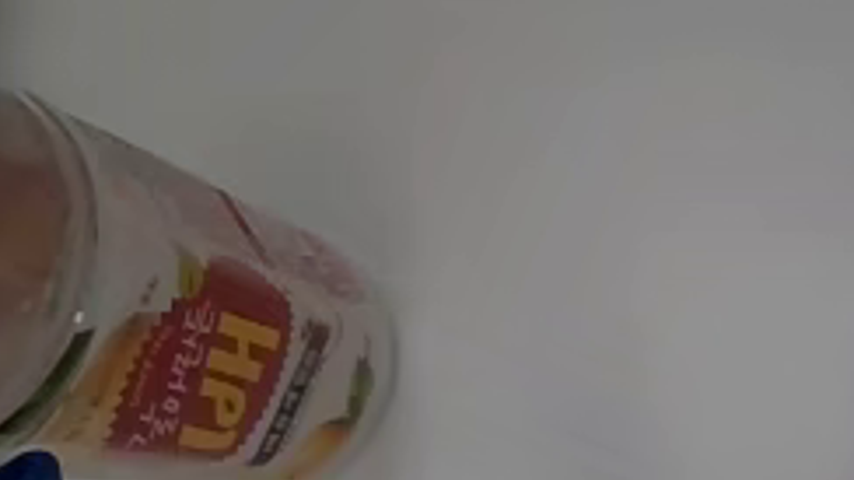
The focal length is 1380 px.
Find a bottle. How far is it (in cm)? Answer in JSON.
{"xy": [64, 317], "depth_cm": 21.5}
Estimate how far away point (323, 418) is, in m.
0.32
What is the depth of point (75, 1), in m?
0.40
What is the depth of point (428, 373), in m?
0.35
